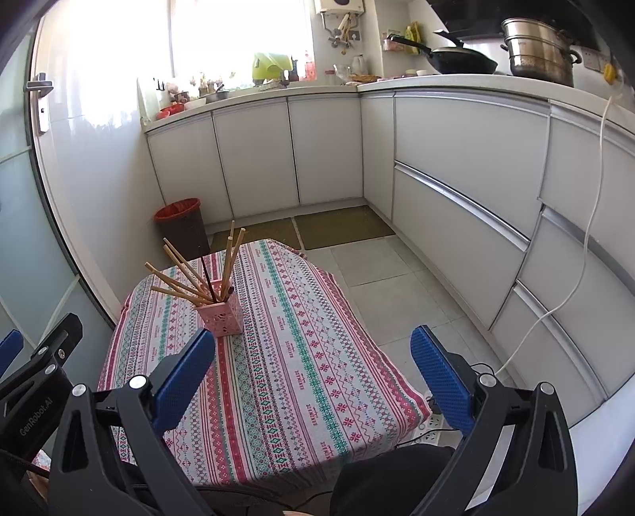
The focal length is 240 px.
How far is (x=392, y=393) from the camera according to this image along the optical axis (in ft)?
1.150

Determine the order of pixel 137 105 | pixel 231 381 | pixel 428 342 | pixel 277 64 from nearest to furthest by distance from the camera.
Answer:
pixel 428 342 < pixel 231 381 < pixel 137 105 < pixel 277 64

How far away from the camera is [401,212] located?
105.8cm

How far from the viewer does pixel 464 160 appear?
0.568 metres

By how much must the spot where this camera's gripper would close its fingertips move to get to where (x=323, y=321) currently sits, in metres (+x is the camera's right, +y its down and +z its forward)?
(0.020, 0.087, 0.369)

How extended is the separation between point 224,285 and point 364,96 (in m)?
1.194

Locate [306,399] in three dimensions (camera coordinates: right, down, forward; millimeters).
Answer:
(-11, 229, 361)

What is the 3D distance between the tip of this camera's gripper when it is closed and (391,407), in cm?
30.6

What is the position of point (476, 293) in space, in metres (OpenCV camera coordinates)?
(0.512, 0.099, 0.639)

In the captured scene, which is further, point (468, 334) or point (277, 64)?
point (277, 64)

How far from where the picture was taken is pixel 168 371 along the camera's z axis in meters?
0.073

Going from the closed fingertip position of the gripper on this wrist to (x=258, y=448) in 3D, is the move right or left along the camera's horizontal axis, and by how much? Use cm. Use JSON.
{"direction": "left", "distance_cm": 8.5}

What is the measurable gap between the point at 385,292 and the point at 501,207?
21.40 inches

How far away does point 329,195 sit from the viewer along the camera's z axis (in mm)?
1447

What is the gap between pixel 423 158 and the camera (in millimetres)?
777

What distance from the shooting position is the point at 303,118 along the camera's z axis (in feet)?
3.754

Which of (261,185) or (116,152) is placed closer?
(116,152)

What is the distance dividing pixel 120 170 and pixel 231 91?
39.49 inches

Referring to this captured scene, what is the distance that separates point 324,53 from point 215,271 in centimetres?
173.7

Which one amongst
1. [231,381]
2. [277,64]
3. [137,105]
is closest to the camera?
[231,381]

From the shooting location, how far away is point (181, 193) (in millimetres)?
1223

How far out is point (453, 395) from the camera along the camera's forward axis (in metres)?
0.068

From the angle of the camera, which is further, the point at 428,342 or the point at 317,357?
the point at 317,357

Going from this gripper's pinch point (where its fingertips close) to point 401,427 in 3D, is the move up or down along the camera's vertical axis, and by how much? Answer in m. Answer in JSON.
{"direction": "down", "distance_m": 0.224}

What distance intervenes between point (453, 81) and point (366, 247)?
2.792ft

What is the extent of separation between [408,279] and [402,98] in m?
0.749

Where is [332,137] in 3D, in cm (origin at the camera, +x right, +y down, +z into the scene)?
(10.6, -69.1, 123.4)
